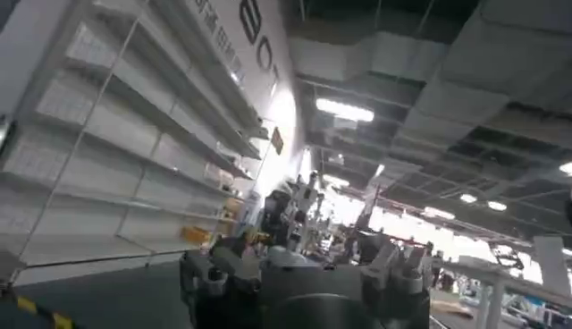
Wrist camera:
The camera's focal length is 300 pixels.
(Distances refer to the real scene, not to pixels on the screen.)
The vector from the point at 362,84 to the point at 316,43 has a length of 1.35 m.
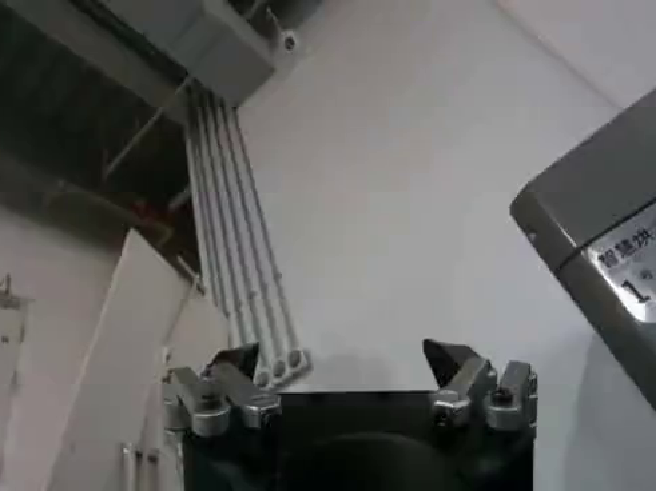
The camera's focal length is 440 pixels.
The vector from the point at 66,247 to the point at 425,132 has a length of 2.68 m.
